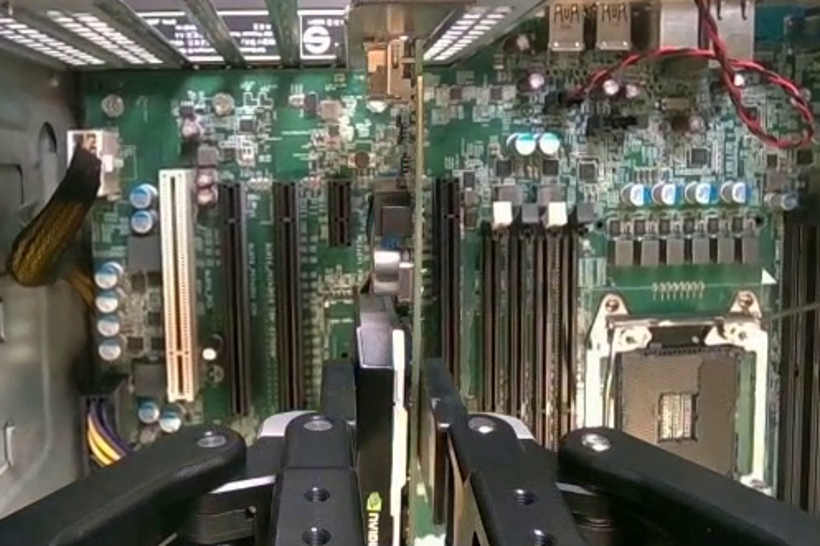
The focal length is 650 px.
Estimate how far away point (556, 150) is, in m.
0.25
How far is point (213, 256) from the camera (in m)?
0.25
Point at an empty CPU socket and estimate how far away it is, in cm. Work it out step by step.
Location: (677, 400)
Endpoints: (616, 402), (737, 411)
Size in pixels = √((737 − 616)² + (411 − 402)²) = 121 px
Real size ≈ 5.1 cm
Distance = focal length × real size ÷ size in pixels = 650 × 5.1 ÷ 121 = 27.4 cm
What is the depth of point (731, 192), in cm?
25.0
